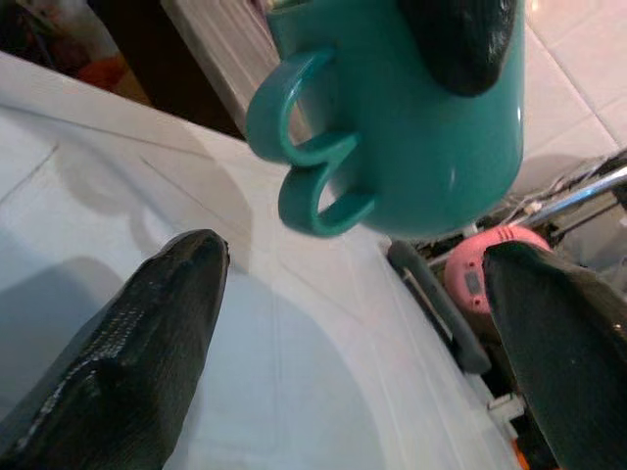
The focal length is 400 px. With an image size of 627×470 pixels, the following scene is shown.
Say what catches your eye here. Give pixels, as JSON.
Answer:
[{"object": "handle", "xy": [309, 147]}]

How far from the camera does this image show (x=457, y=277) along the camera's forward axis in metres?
0.595

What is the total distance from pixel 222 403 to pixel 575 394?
0.099 metres

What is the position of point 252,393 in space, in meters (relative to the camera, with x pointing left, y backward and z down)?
(0.022, -0.141, 0.059)

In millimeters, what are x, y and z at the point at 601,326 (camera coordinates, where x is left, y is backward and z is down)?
(-47, -63, 16)

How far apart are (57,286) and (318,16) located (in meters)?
0.098

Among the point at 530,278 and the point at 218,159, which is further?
the point at 218,159

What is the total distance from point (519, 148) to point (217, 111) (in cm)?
31.7

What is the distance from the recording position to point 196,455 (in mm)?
107

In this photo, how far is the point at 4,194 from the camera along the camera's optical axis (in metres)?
0.106

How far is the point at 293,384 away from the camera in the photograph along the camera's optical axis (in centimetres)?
16.6

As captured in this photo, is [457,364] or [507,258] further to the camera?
[457,364]

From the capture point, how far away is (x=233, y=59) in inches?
17.04

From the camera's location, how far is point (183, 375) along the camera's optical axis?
75 millimetres

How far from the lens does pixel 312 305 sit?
22.8 cm

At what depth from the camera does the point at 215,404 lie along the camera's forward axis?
124mm

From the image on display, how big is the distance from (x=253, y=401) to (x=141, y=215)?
8.0cm

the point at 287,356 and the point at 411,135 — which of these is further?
the point at 287,356
